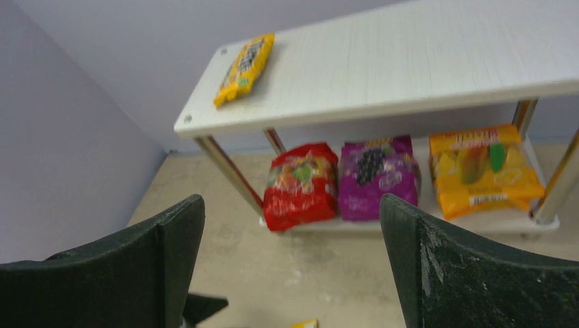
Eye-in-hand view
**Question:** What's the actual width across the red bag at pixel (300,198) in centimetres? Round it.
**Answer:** About 13 cm

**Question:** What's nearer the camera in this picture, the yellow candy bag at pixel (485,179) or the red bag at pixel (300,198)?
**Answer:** The yellow candy bag

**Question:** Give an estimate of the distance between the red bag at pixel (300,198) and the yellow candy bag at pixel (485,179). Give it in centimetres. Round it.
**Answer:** About 29 cm

